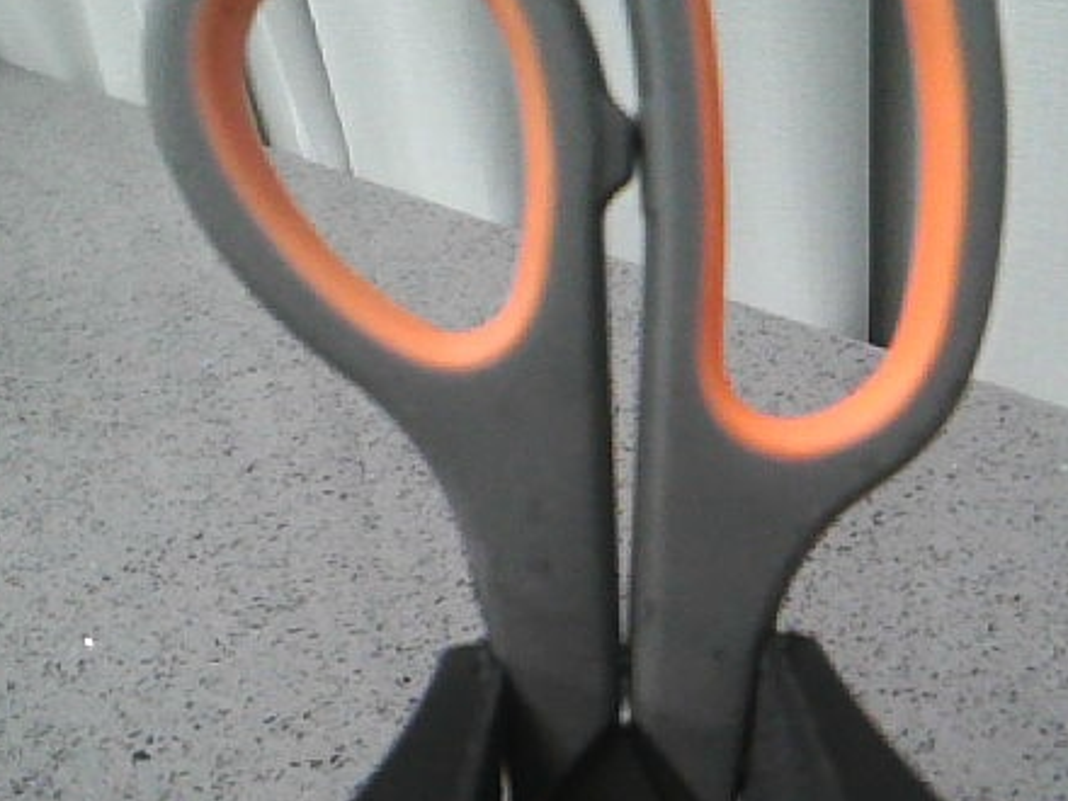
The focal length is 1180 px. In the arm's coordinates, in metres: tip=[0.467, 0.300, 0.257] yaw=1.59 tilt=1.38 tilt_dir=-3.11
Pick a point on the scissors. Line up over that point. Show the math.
Scissors: pixel (661, 722)
Spot straight below the gripper: (642, 734)
Gap right in the image ≈ 0.003 m
Gap up in the image ≈ -0.010 m
Image right, in the arm's axes = (cos(yaw), sin(yaw)) = (cos(1.59), sin(1.59)) = (-0.019, 1.000)
Image up, in the arm's axes = (-sin(yaw), cos(yaw)) = (-1.000, -0.019)
Move = gap right × image right + gap up × image up = 0.003 × (-0.019, 1.000) + (-0.010) × (-1.000, -0.019) = (0.010, 0.003) m
Goal = tip + move = (0.467, 0.300) + (0.010, 0.003) = (0.477, 0.303) m
Length of the move = √(0.010² + 0.003²) = 0.010 m
Lined up to begin with (within 0.02 m)? 0.010 < 0.02, so yes
